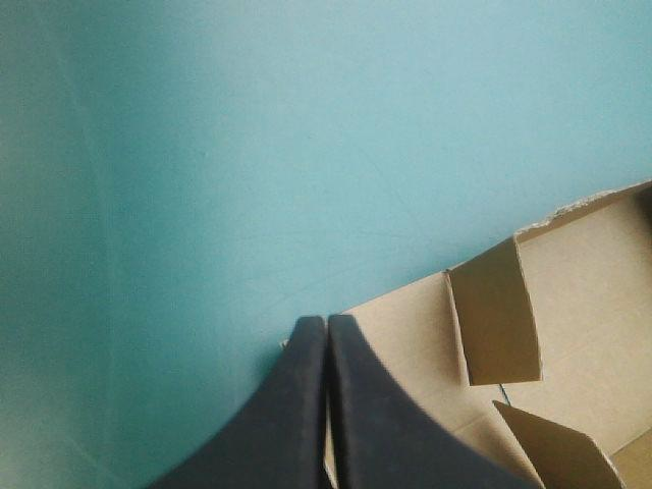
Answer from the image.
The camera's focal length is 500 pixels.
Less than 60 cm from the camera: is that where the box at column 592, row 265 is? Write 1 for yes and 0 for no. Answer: 1
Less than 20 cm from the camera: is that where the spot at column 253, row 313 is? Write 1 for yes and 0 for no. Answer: 0
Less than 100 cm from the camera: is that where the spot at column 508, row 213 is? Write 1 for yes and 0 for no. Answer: 1
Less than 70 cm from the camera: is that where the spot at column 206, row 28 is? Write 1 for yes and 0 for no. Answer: 1
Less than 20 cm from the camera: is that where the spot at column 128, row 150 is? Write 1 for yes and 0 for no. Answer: 0
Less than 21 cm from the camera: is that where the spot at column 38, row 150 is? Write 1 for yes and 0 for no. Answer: 0
